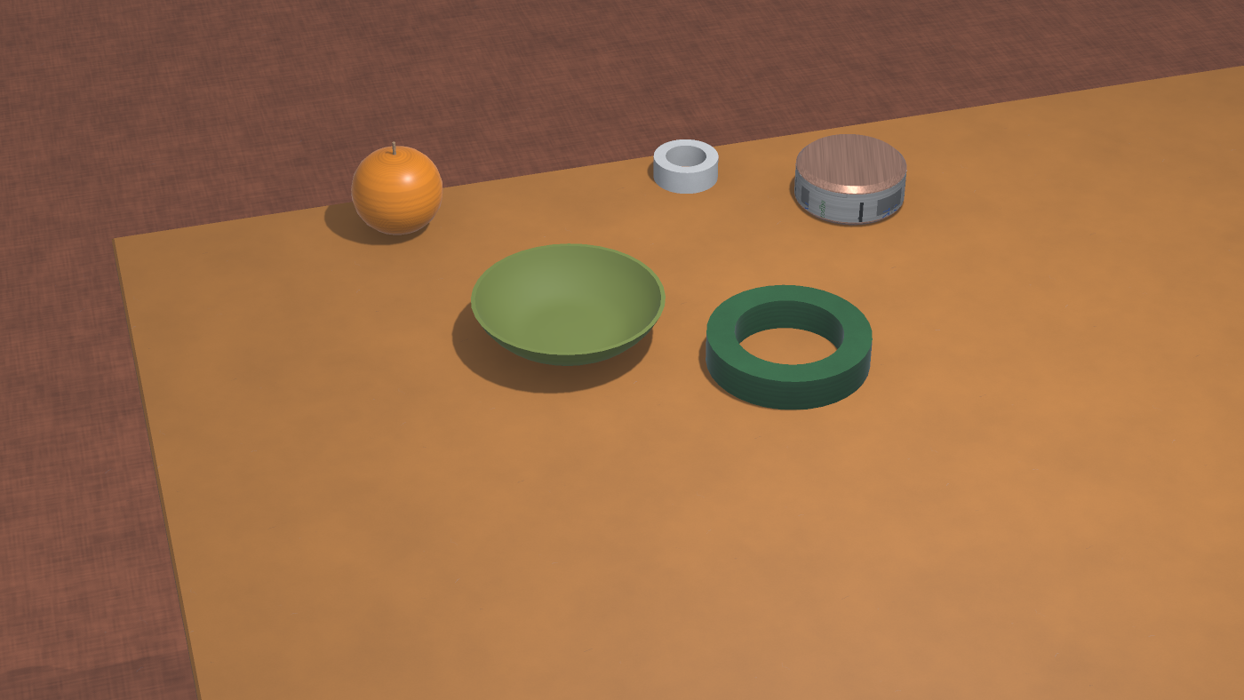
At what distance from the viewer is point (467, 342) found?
1.54 metres

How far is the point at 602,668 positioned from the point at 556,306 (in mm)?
365

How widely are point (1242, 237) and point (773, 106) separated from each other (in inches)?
71.60

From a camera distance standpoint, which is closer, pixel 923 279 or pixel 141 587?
pixel 923 279

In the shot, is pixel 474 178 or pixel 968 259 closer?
pixel 968 259

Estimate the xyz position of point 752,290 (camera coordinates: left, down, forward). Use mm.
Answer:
(-93, -42, 1550)

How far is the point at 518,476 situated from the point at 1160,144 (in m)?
0.66

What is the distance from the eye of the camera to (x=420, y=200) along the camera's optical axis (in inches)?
63.71

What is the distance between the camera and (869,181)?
1.65 metres

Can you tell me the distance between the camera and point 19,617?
98.01 inches

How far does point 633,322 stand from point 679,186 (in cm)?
19.0

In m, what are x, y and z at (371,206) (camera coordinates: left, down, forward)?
(0.186, -0.107, 1.617)

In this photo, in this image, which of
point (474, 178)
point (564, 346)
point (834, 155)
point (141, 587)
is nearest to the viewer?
point (564, 346)

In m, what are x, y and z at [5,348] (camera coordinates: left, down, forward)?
(0.823, -0.002, 2.909)

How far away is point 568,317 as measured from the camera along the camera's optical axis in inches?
61.36

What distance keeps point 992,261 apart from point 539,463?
407 millimetres

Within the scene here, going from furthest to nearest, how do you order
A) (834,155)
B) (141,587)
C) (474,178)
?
(474,178)
(141,587)
(834,155)

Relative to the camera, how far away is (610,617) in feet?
4.31

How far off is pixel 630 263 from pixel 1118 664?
47.4cm

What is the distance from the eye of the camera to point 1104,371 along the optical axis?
4.964 ft

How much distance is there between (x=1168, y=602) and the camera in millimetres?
1324

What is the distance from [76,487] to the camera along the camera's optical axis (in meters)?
2.68
